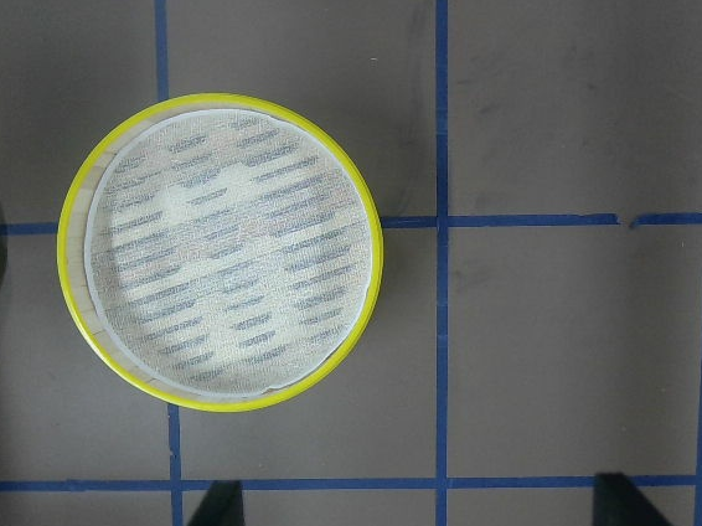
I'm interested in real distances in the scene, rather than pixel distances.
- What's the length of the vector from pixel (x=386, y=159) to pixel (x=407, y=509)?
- 31.9 cm
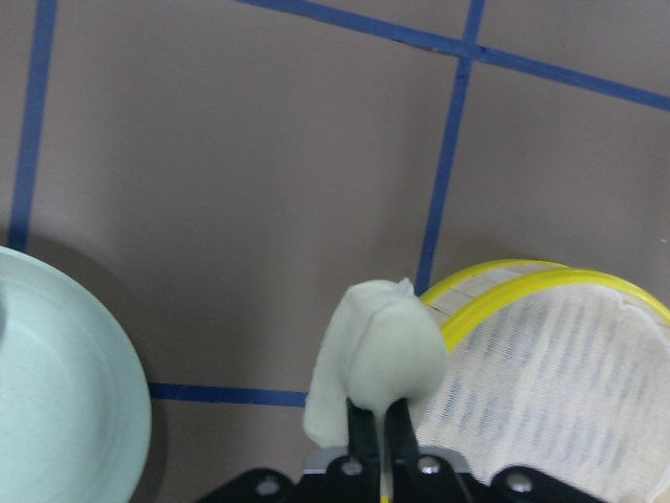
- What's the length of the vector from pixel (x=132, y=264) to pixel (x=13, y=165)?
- 8.2 cm
